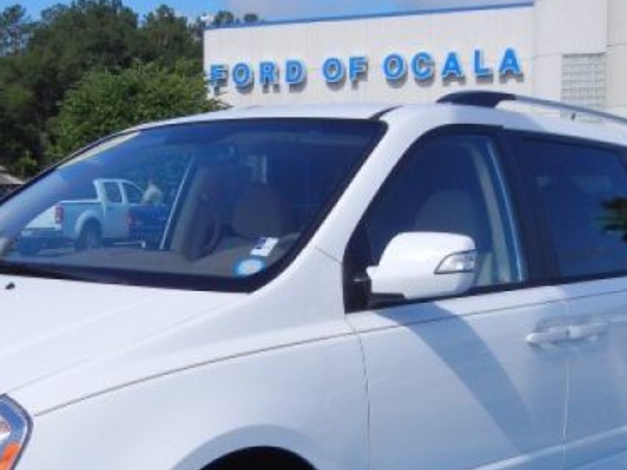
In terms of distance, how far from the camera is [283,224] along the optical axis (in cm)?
382

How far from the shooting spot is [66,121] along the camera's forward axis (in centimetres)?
3274

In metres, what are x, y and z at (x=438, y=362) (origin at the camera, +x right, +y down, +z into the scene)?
(0.38, 0.39, 3.84)

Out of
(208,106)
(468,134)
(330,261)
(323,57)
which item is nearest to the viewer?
(330,261)

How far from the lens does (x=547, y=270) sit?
4500mm

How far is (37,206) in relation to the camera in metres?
4.47

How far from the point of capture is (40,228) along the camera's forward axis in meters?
4.29

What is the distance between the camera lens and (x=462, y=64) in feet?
125

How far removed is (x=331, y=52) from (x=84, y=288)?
36743 mm

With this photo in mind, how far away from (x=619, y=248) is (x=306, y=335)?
1968 millimetres

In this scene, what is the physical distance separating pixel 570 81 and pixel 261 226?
1296 inches

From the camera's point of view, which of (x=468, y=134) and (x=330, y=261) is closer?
(x=330, y=261)

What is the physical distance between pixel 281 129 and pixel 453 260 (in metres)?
0.94

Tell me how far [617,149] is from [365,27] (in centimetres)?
3452

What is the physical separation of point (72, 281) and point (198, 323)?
23.4 inches

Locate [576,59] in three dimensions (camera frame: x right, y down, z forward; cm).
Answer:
(732, -490, 3570)

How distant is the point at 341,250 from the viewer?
12.1ft

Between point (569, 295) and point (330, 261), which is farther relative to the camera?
point (569, 295)

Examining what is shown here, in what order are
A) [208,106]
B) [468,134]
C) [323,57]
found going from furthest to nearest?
[323,57], [208,106], [468,134]

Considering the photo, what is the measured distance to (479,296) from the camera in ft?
13.6

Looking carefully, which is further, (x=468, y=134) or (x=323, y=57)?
(x=323, y=57)

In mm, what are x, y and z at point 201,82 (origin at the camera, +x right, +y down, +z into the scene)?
(-3177, -4296, 35057)

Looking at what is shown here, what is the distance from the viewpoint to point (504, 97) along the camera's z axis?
15.3ft
